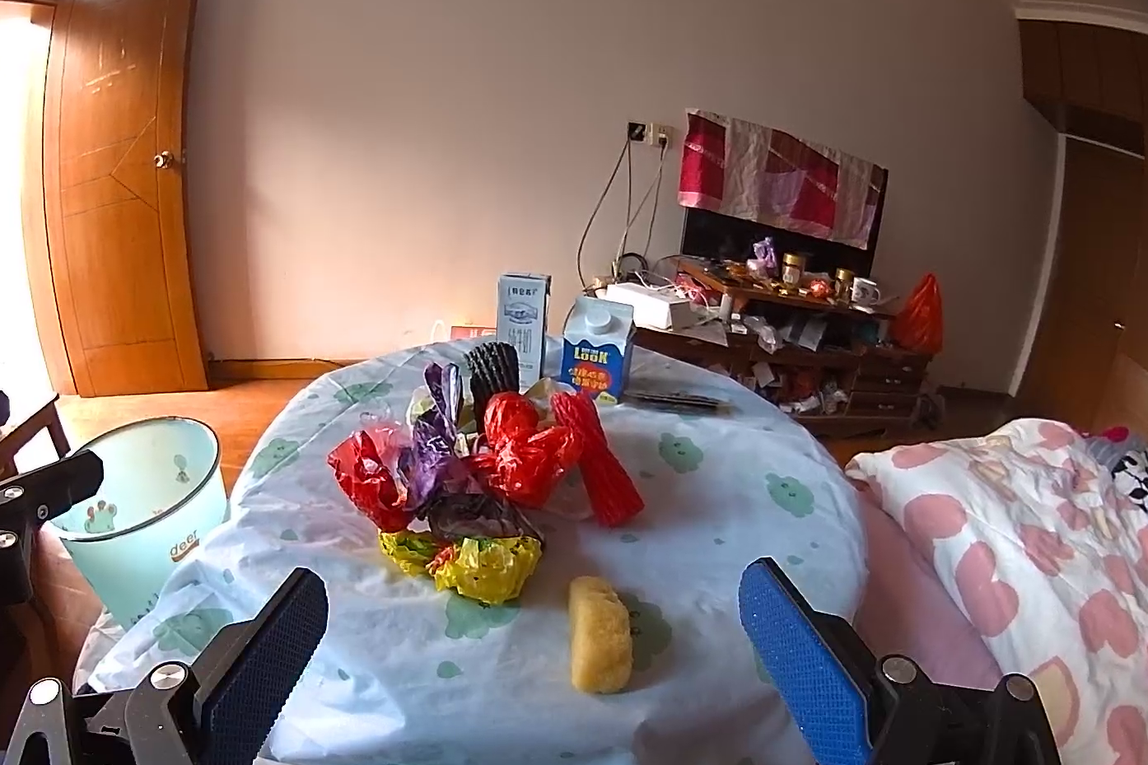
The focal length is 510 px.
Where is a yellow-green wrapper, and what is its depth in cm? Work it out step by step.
Pixel: (491, 570)
Endpoints: (436, 572), (533, 569)
Span in the image = √((533 − 436)² + (572 − 569)²) = 97 px
Actual span ≈ 5.9 cm
Depth = focal length × actual span / span in the image = 510 × 5.9 / 97 = 31.0 cm
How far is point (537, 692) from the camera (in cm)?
24.5
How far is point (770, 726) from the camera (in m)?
0.242
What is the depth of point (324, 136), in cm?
155.3
